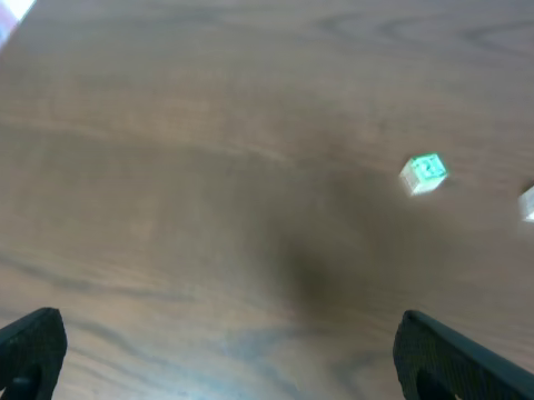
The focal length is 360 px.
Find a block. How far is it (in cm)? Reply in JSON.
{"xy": [425, 172], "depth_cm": 37.3}
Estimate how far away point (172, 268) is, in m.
0.387
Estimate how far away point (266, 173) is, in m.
0.426
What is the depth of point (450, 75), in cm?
46.2
